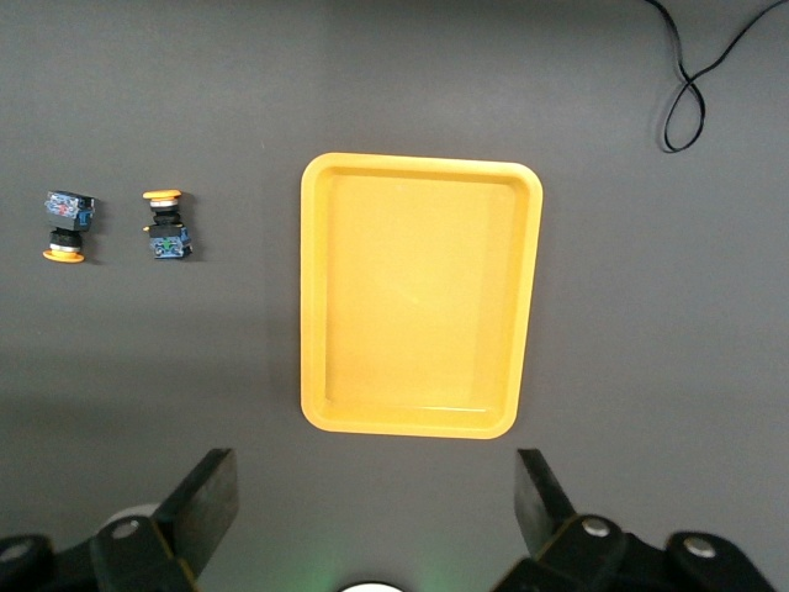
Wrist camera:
What does the yellow tray measure across?
[a] 0.127 meters [b] 0.061 meters [c] 0.029 meters [d] 0.264 meters
[d]
distance from the yellow tray at (419, 173) to the yellow-capped buttons at (65, 222)?
[a] 0.186 meters [b] 0.408 meters
[b]
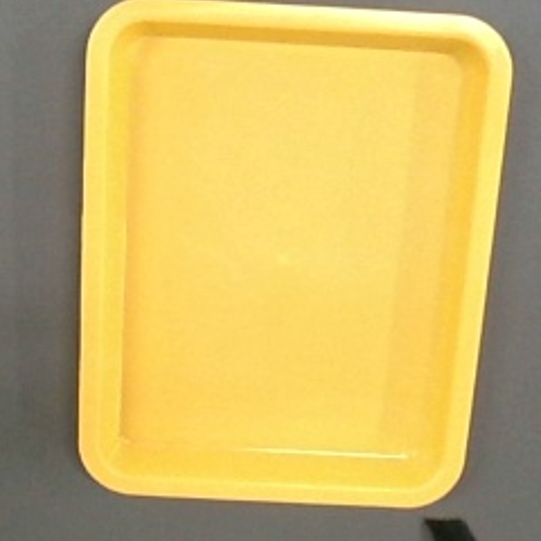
What does the tray measure across?
[a] 0.267 meters [b] 0.144 meters
[a]
